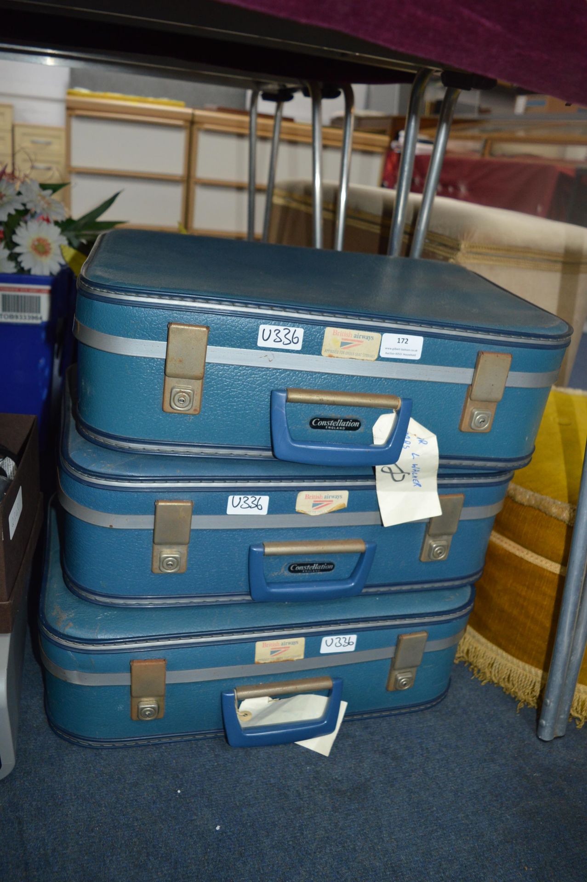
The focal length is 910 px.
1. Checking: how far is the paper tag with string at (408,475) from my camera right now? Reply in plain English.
From where the picture was taken, the paper tag with string at (408,475) is about 122.0 centimetres away.
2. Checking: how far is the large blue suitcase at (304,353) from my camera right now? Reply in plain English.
From where the picture was taken, the large blue suitcase at (304,353) is about 112.6 centimetres away.
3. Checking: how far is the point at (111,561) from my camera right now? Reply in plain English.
From where the picture was taken, the point at (111,561) is about 117.4 centimetres away.
